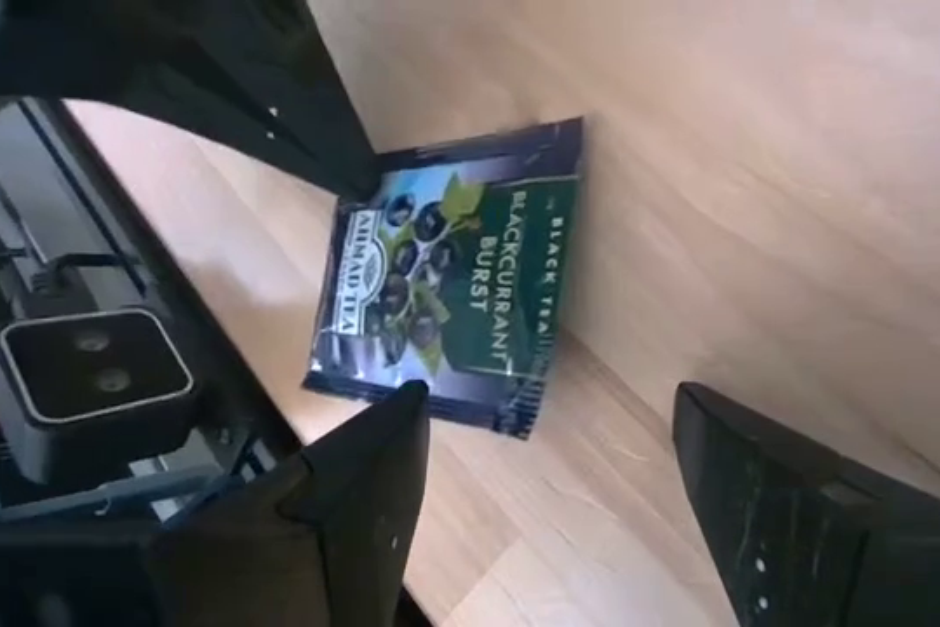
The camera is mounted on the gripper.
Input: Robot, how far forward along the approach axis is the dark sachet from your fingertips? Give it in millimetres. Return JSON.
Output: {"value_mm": 35}
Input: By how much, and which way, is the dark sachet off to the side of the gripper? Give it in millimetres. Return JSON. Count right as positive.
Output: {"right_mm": -26}
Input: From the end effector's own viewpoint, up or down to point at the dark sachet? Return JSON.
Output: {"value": "up"}
